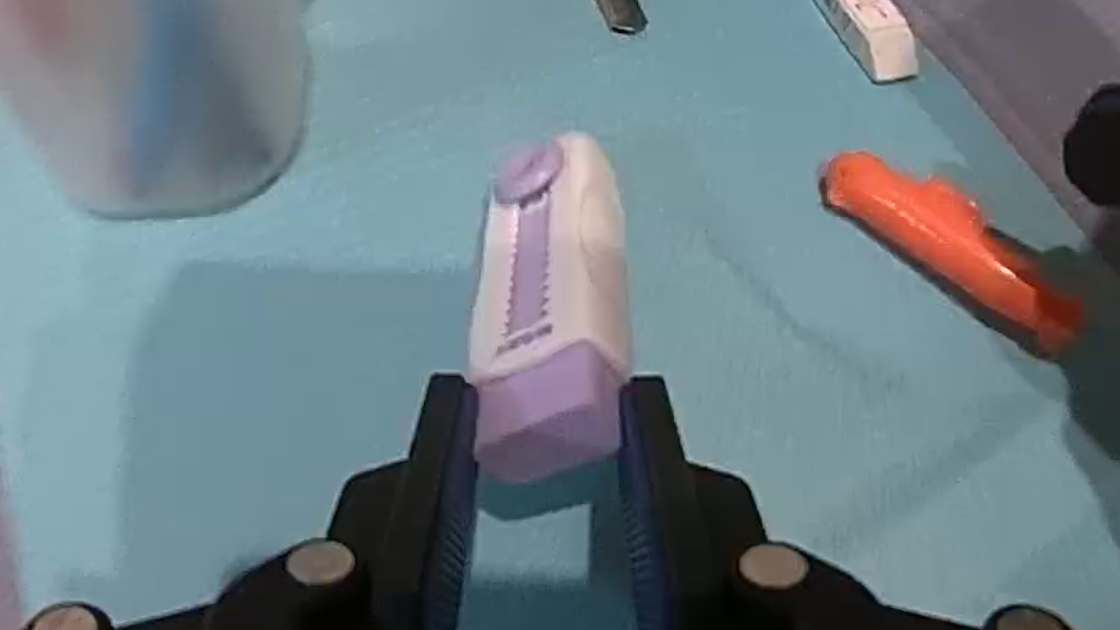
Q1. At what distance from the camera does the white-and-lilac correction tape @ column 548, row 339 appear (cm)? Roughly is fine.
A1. 12 cm

